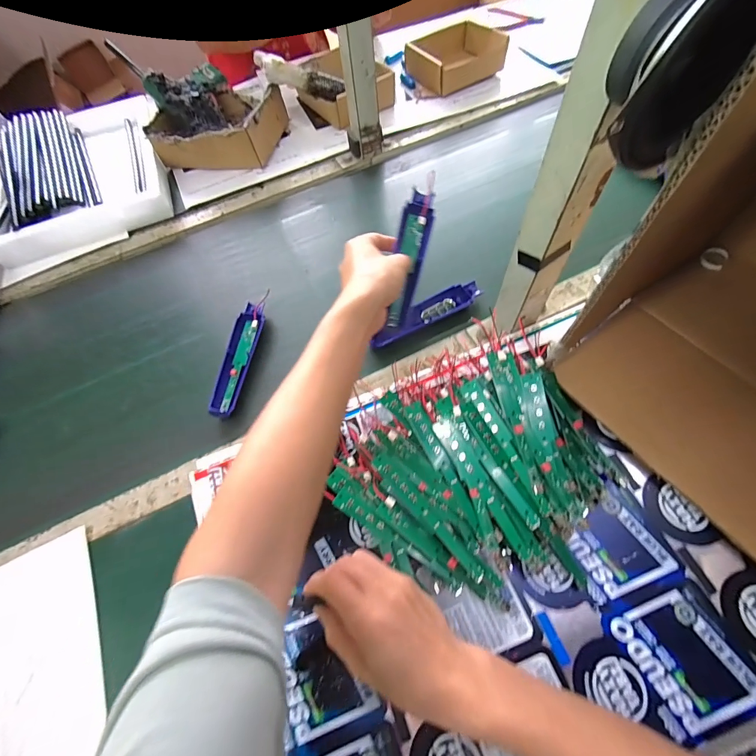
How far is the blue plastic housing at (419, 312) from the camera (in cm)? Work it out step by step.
Opposite edges: (371, 342), (478, 288)
Actual span: about 16.2 cm
Apparent span = sqrt((478 - 371)^2 + (342 - 288)^2) = 120 px
Focal length: about 370 px
Distance = focal length * actual span / apparent span = 370 * 16.2 / 120 = 50.0 cm
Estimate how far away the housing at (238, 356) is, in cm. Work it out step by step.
Opposite edges: (264, 297), (223, 418)
Actual span: about 17.1 cm
Apparent span = sqrt((264 - 223)^2 + (418 - 297)^2) = 128 px
Distance = focal length * actual span / apparent span = 370 * 17.1 / 128 = 49.4 cm
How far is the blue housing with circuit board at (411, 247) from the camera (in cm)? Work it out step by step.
Opposite edges: (427, 173), (396, 327)
Actual span: about 18.2 cm
Apparent span = sqrt((427 - 396)^2 + (327 - 173)^2) = 157 px
Distance = focal length * actual span / apparent span = 370 * 18.2 / 157 = 42.9 cm
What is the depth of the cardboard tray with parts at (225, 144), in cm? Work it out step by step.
Opposite edges: (145, 135), (289, 121)
Actual span: about 27.8 cm
Apparent span = sqrt((289 - 145)^2 + (135 - 121)^2) = 145 px
Distance = focal length * actual span / apparent span = 370 * 27.8 / 145 = 70.9 cm
